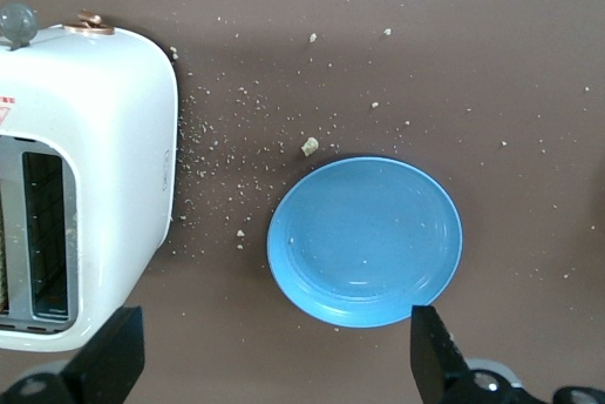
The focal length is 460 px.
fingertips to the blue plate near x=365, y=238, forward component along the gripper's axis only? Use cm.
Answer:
For the fingertips to be even with the blue plate near x=365, y=238, the arm must advance 31.2 centimetres.
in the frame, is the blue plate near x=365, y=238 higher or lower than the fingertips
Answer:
The blue plate near x=365, y=238 is higher in the frame.
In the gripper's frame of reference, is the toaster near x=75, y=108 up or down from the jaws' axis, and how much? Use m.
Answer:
The TCP, moving up or down in the gripper's own frame to center on the toaster near x=75, y=108, needs to go 0.074 metres up.
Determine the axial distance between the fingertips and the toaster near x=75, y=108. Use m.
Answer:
Ignoring sideways offset, the toaster near x=75, y=108 is ahead of the fingertips along the approach axis by 0.117 metres.
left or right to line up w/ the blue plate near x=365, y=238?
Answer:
To reach the blue plate near x=365, y=238, the hand has to go right.
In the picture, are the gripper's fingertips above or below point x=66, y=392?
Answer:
In the picture, the gripper's fingertips are above point x=66, y=392.
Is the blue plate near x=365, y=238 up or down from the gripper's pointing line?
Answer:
For pointing at the blue plate near x=365, y=238, the required vertical shift in the gripper's own frame is down.
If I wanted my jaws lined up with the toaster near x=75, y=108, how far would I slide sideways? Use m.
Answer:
Measured sideways from the fingers, the position of the toaster near x=75, y=108 is 0.131 metres to the left.
